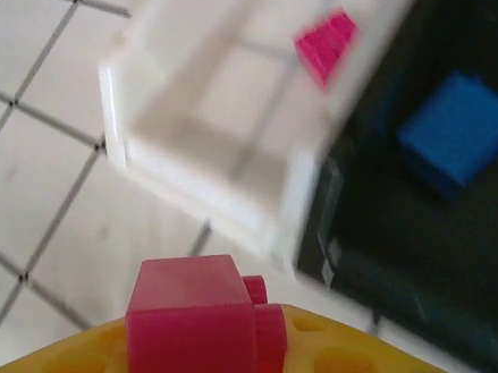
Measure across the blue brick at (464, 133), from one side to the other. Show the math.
Real span ≈ 3.8 cm
Edges: (428, 97), (492, 160)
Apparent span = sqrt((492 - 428)^2 + (160 - 97)^2) = 90 px
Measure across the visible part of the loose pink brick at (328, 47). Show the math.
Real span ≈ 3.4 cm
Edges: (305, 67), (356, 26)
Apparent span = sqrt((356 - 305)^2 + (67 - 26)^2) = 65 px
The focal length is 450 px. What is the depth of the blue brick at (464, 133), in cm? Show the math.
Distance from the camera = focal length * real span / apparent span = 450 * 3.8 / 90 = 19.0 cm
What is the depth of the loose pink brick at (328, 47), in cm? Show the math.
Distance from the camera = focal length * real span / apparent span = 450 * 3.4 / 65 = 23.5 cm
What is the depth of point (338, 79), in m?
0.171
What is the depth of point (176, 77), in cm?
25.6
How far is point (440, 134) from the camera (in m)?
0.192
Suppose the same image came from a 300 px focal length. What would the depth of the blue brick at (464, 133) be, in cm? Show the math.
Distance from the camera = focal length * real span / apparent span = 300 * 3.8 / 90 = 12.7 cm
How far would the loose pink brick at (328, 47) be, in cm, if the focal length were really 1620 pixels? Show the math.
Distance from the camera = focal length * real span / apparent span = 1620 * 3.4 / 65 = 84.7 cm
